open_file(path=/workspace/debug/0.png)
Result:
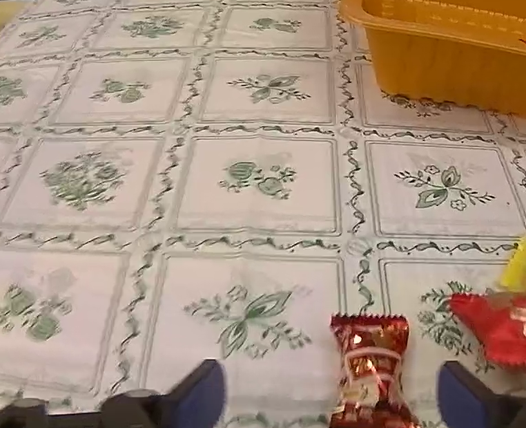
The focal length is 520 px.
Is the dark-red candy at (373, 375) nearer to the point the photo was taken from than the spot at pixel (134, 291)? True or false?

True.

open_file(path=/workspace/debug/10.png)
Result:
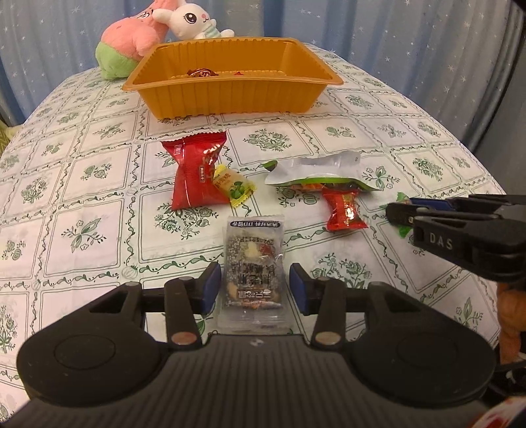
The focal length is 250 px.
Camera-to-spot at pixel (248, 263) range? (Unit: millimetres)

147

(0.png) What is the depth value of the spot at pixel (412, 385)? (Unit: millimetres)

187

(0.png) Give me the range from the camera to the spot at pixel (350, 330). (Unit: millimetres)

191

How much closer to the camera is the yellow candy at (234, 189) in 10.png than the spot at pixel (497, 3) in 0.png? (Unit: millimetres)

192

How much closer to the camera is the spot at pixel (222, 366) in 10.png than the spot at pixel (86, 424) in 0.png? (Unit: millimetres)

36

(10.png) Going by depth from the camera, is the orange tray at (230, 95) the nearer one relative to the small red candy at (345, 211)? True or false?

False.

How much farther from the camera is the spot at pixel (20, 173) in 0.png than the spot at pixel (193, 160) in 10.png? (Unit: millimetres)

107

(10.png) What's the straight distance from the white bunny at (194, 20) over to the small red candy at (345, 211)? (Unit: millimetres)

486

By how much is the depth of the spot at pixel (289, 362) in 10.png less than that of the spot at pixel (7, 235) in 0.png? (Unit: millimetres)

196

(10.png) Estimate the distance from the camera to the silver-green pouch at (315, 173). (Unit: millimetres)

207

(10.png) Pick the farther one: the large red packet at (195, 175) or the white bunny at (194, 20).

white bunny

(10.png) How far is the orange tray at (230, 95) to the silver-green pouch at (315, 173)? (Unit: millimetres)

149

